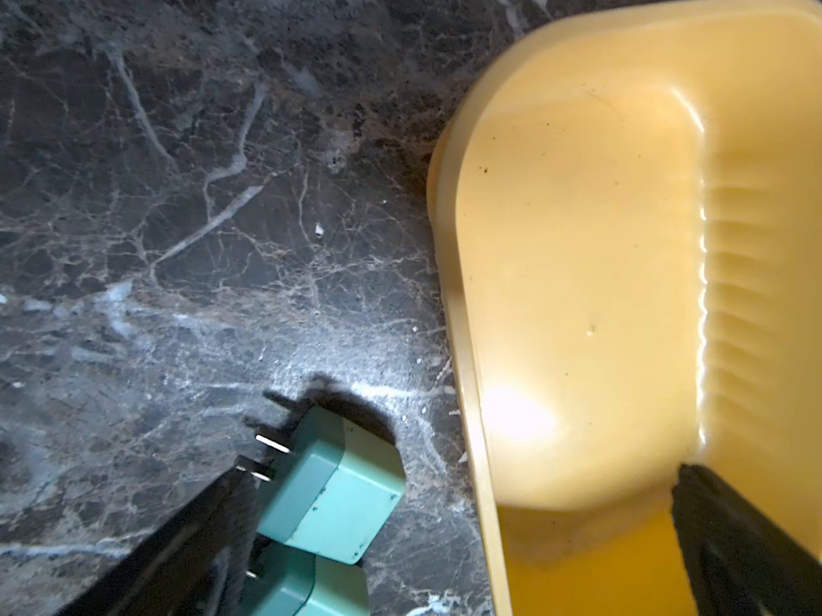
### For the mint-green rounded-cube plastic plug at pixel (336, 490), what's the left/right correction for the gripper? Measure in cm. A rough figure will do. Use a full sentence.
Taken left-right from the claw, the mint-green rounded-cube plastic plug at pixel (336, 490) is located 5 cm to the left.

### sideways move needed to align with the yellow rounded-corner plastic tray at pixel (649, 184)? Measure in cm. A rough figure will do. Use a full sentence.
Measured sideways from the fingers, the position of the yellow rounded-corner plastic tray is 9 cm to the right.

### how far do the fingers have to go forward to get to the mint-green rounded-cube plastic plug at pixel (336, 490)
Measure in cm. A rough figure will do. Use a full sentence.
The mint-green rounded-cube plastic plug at pixel (336, 490) lies ahead of the gripper tips, along the gripper axis, by 4 cm.

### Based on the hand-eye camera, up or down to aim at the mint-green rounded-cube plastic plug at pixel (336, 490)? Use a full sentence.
In the wrist camera frame, the gripper points at the mint-green rounded-cube plastic plug at pixel (336, 490) by going down.

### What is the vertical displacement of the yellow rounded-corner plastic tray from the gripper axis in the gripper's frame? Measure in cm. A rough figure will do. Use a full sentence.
The TCP, moving up or down in the tool frame to center on the yellow rounded-corner plastic tray, needs to go 2 cm up.

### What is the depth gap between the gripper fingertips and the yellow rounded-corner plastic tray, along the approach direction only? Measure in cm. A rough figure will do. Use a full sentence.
In the pointing direction, the distance still to close between the jaws and the yellow rounded-corner plastic tray is 13 cm.

